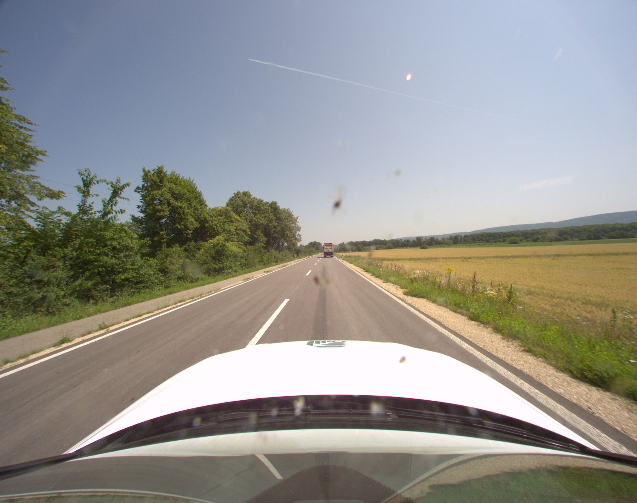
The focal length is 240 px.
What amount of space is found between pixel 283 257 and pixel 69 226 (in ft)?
139

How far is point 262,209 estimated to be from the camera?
41.7m

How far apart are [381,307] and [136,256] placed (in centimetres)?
1137

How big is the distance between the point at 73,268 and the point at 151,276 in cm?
316

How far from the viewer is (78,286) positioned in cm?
891

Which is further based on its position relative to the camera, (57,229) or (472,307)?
(57,229)

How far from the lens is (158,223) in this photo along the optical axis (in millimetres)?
23405

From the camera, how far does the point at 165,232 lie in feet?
69.5

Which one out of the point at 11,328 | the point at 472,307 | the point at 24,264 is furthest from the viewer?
the point at 24,264

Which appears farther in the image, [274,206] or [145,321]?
[274,206]

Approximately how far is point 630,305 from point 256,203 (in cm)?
4402

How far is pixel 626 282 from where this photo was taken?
1039cm

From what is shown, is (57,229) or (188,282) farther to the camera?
(188,282)

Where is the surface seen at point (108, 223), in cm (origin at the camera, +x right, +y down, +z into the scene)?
(-880, -107, 978)

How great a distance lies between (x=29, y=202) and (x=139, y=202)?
14006 millimetres

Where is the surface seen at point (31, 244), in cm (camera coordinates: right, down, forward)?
(-1066, -20, 872)

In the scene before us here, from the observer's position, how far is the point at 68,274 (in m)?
9.01

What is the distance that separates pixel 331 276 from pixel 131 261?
33.1ft

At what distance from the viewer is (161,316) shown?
20.6 ft

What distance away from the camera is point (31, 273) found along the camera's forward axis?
7.93 metres

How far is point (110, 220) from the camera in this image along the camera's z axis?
9869mm

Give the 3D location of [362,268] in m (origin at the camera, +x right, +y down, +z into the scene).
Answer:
(3.63, 1.69, 22.01)

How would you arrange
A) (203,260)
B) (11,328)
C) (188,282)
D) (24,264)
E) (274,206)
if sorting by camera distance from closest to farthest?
(11,328)
(24,264)
(188,282)
(203,260)
(274,206)
